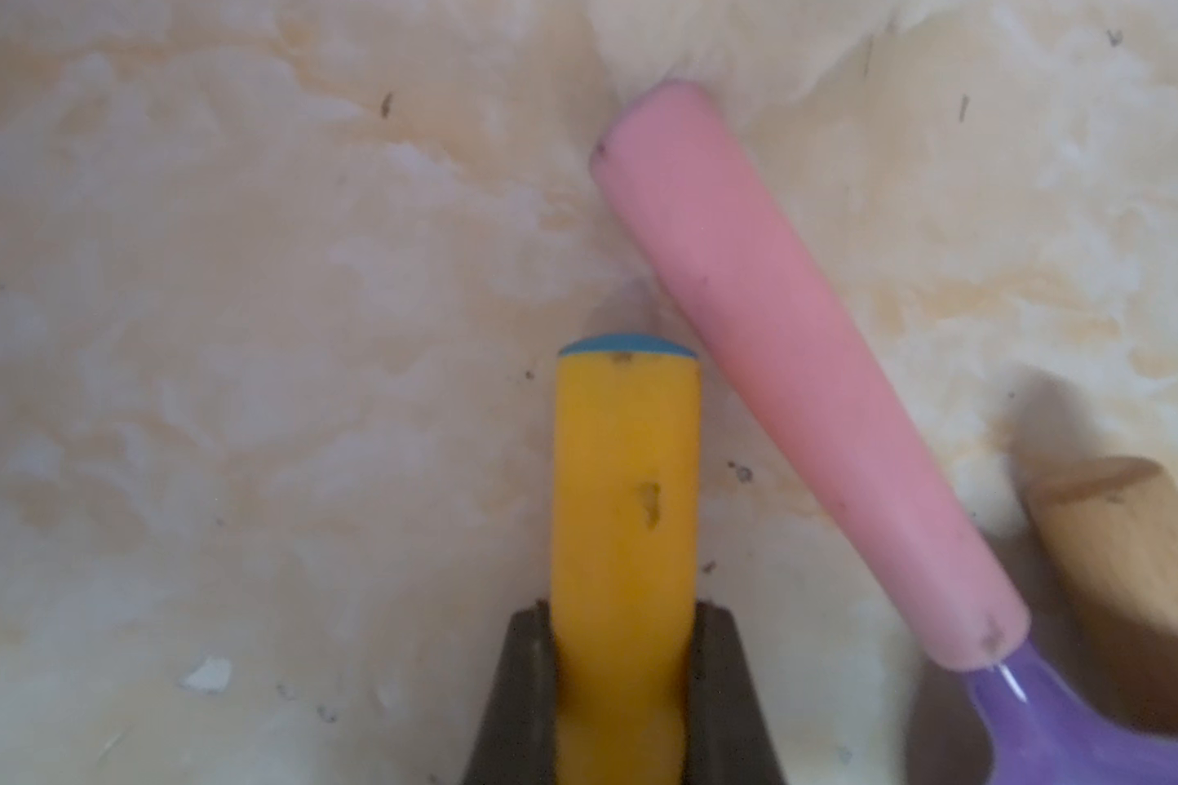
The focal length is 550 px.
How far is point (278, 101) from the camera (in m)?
0.108
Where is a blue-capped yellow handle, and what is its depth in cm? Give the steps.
Pixel: (626, 412)
Opposite edges: (551, 579), (694, 582)
Apparent span = sqrt((694 - 551)^2 + (582 - 579)^2) = 143 px
Physical span: about 2.2 cm
Distance = focal length * physical span / apparent span = 550 * 2.2 / 143 = 8.5 cm
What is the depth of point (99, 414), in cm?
9.7
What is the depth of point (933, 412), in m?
0.116
